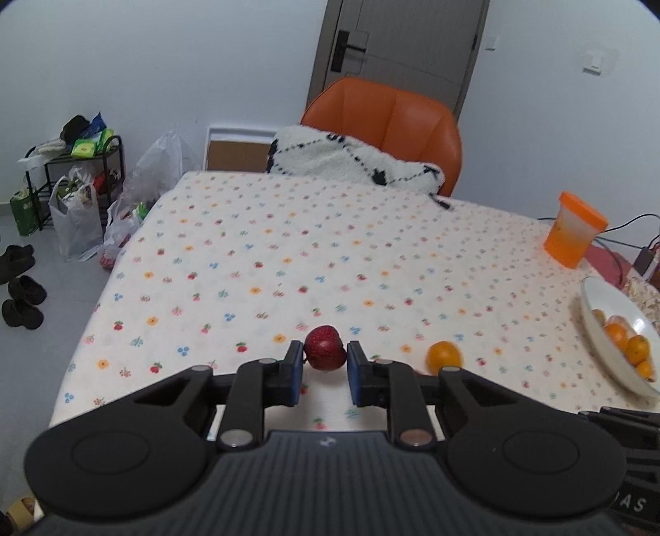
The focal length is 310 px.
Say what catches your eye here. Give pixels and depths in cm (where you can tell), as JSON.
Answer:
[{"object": "flowered tablecloth", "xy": [289, 256], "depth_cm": 27.5}, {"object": "white fluffy cushion", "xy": [351, 161], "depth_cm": 76.2}, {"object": "dark red apple", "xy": [324, 344], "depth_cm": 15.0}, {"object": "white bowl", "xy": [594, 297]}, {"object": "orange lidded cup", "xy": [573, 231], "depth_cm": 37.5}, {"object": "orange chair", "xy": [392, 116], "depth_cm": 83.3}]

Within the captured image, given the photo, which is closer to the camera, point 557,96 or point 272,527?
point 272,527

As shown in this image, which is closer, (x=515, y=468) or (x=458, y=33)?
(x=515, y=468)

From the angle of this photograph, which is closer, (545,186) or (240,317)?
(240,317)

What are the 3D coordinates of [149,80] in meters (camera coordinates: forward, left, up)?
(1.145, 0.915, 1.008)

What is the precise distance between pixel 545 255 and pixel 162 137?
1.490 metres

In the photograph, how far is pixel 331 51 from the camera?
1.238 metres

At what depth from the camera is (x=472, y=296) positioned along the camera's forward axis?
0.919 feet

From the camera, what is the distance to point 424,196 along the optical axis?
47.6 cm

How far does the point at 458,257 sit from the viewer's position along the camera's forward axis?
33.8 centimetres

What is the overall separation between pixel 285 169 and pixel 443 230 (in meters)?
0.504

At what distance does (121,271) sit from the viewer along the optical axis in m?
0.213

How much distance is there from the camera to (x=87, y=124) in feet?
3.547

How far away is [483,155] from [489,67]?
0.537 metres

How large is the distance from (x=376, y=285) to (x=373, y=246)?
6.4 centimetres

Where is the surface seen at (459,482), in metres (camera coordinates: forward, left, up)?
(0.044, -0.025, -0.039)

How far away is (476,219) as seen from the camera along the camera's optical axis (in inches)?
17.71

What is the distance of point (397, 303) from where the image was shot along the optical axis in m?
0.252
